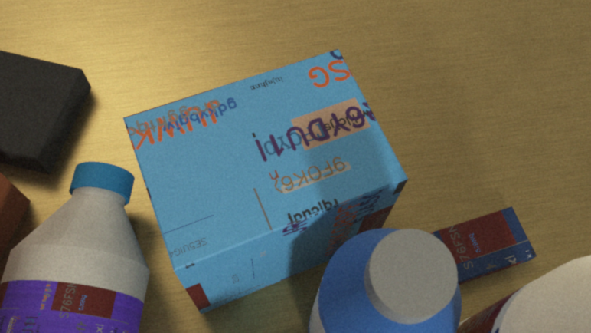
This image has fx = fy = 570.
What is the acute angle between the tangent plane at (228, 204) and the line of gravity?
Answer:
90°.
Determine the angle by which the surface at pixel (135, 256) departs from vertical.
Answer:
20°.
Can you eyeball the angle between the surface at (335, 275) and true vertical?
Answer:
31°.
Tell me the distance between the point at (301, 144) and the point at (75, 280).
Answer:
4 inches.
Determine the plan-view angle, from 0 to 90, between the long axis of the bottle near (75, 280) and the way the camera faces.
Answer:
0°.
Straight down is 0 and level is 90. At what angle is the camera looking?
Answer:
24°.
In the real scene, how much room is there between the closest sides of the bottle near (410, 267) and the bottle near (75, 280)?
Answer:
3 inches.
